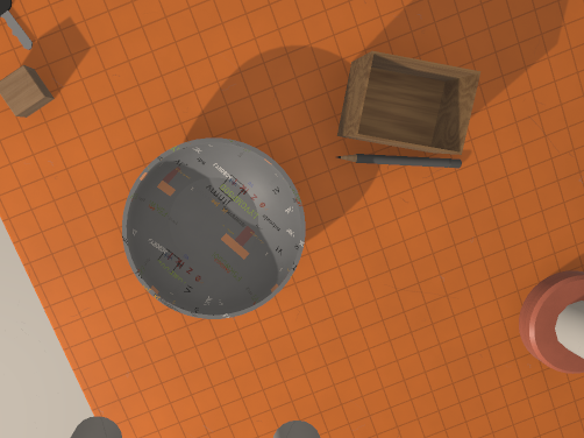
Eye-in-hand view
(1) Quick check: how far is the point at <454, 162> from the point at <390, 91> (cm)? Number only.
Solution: 8.1
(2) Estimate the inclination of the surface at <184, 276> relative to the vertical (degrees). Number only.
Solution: 49
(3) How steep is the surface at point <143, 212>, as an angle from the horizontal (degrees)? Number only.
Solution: 52
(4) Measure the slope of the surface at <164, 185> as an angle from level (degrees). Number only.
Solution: 41
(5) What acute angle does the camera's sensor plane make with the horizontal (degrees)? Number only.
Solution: 11
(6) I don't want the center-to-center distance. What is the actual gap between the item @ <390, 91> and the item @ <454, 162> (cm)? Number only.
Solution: 0.4
